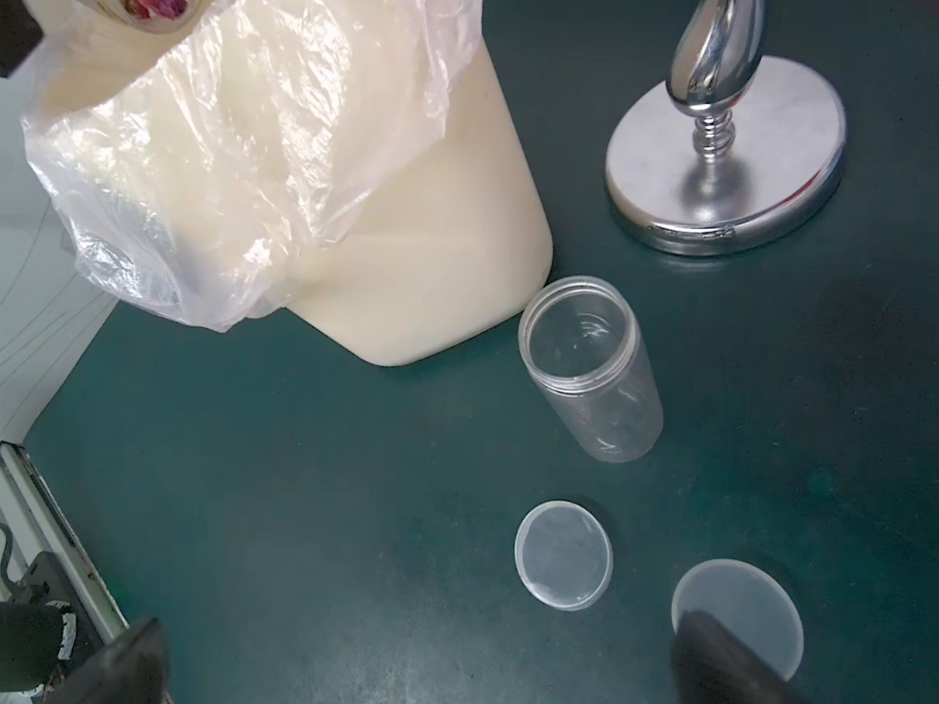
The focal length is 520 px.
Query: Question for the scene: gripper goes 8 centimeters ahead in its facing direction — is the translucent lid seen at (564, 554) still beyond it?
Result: yep
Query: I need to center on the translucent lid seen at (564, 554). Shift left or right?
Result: right
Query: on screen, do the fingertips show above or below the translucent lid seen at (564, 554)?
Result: below
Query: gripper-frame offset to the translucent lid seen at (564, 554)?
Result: right 8.6 centimeters, down 15.0 centimeters and forward 16.3 centimeters
